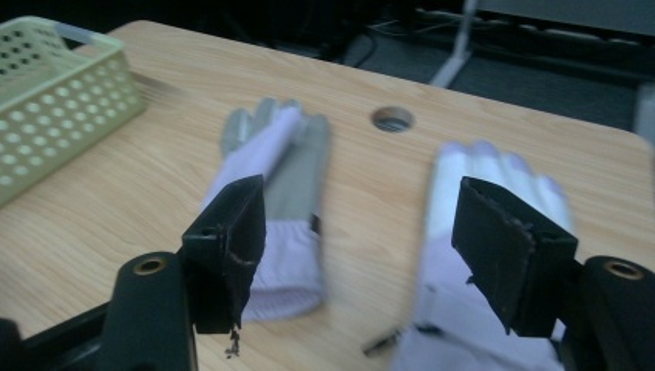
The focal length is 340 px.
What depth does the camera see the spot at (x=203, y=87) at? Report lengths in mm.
456

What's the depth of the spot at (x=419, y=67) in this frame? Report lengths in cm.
161.6

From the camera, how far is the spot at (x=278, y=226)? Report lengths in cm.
26.0

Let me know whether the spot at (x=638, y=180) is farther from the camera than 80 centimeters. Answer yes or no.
no

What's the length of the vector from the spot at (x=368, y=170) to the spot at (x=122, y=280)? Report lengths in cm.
28.7

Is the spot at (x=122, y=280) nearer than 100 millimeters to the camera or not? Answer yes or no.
yes

